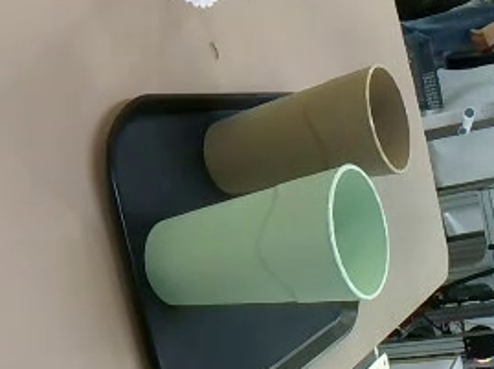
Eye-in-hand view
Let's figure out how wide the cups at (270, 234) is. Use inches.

It's about 2.8 inches across.

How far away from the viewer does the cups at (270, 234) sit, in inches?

Approximately 15.9 inches.

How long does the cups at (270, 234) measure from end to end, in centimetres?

It measures roughly 17.0 centimetres.

